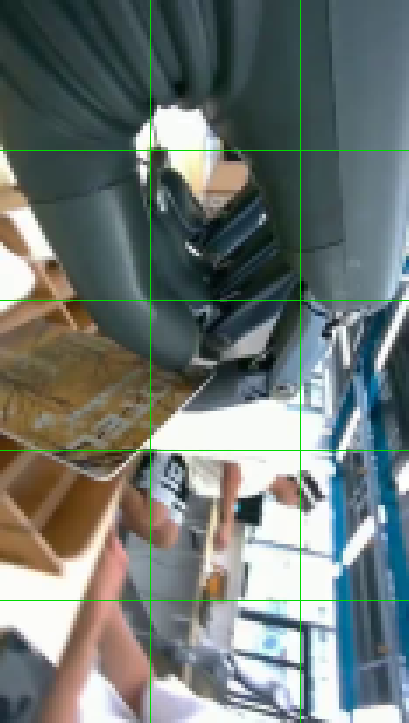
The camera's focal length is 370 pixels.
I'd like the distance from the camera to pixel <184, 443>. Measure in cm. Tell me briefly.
About 61.8 cm from the camera.

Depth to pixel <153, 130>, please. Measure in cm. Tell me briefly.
Depth: 56.0 cm.

